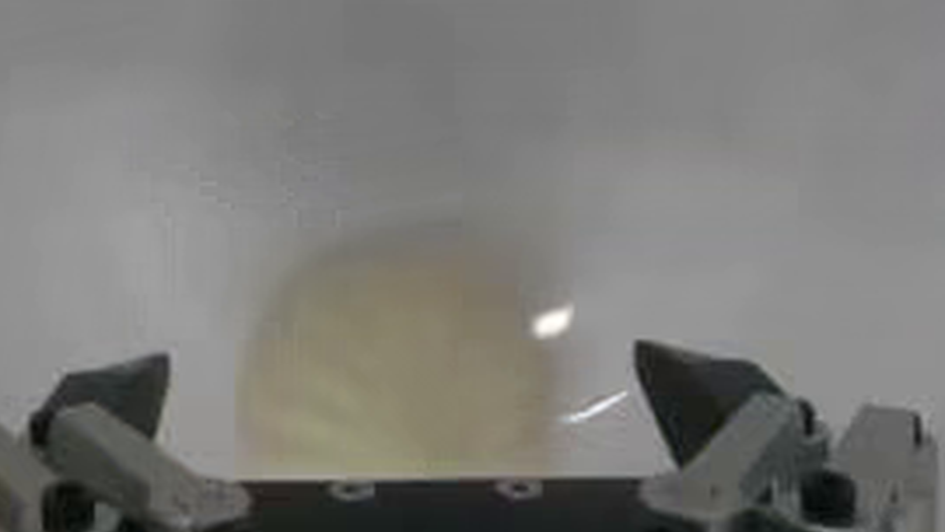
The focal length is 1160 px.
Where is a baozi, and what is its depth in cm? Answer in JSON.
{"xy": [411, 355], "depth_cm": 30.1}
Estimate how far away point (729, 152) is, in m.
0.300
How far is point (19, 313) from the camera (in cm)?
29.1
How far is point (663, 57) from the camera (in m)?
0.297
